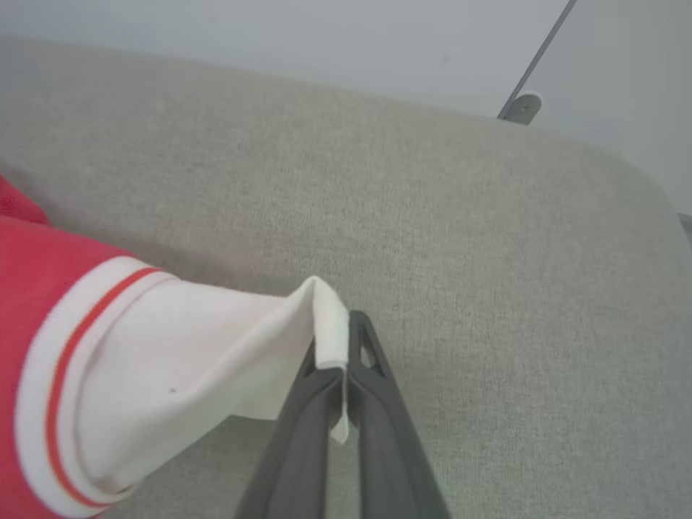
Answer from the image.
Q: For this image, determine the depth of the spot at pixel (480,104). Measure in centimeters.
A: 47.7cm
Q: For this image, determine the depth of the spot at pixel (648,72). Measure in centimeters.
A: 47.8cm
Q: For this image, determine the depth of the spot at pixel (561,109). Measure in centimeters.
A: 54.0cm
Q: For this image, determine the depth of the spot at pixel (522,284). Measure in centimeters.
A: 24.1cm
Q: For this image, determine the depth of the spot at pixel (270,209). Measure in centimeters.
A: 23.1cm
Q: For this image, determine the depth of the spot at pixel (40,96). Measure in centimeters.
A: 25.1cm
